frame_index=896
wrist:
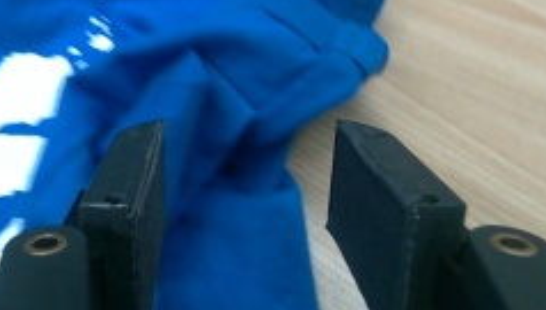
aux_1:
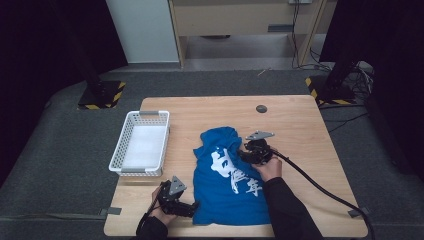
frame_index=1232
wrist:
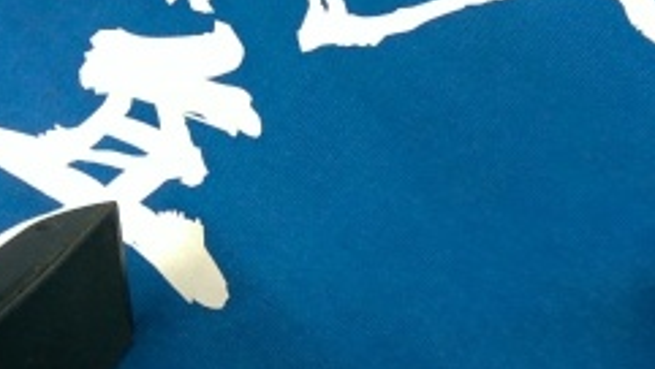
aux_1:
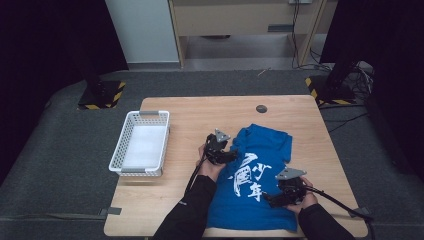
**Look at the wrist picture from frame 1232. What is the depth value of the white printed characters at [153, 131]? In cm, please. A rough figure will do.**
The estimated depth of the white printed characters at [153, 131] from the camera is 12 cm.

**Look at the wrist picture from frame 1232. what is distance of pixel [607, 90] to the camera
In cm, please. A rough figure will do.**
Seen from the camera, pixel [607, 90] lies at a depth of 11 cm.

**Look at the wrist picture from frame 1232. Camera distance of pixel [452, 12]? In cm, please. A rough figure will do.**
The distance from the camera to pixel [452, 12] comes out to 12 cm.

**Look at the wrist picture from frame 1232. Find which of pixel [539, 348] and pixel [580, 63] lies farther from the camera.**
Of pixel [539, 348] and pixel [580, 63], the more distant from the viewpoint is pixel [580, 63].

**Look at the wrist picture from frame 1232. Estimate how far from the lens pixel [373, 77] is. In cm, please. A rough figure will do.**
Pixel [373, 77] is at a depth of 11 cm.

